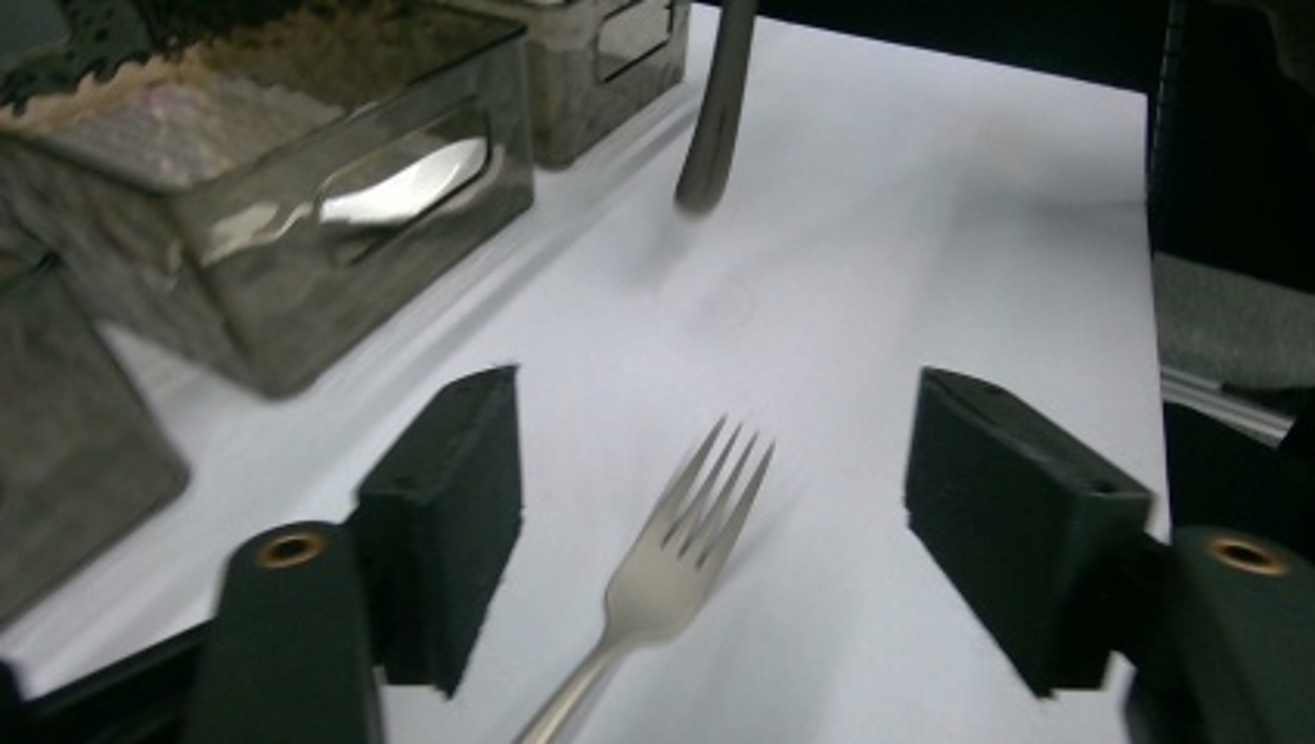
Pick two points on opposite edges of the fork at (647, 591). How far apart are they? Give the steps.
Real span ≈ 2.4 cm
Edges: (616, 572), (693, 619)
Apparent span = √((693 − 616)² + (619 − 572)²) = 90 px
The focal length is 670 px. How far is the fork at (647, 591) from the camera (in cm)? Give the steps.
Distance = focal length × real span / apparent span = 670 × 2.4 / 90 = 17.9 cm
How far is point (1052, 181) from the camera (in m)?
0.36
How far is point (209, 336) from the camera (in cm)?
20.3
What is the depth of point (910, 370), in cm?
24.5
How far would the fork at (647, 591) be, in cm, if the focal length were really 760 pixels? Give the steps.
Distance = focal length × real span / apparent span = 760 × 2.4 / 90 = 20.3 cm
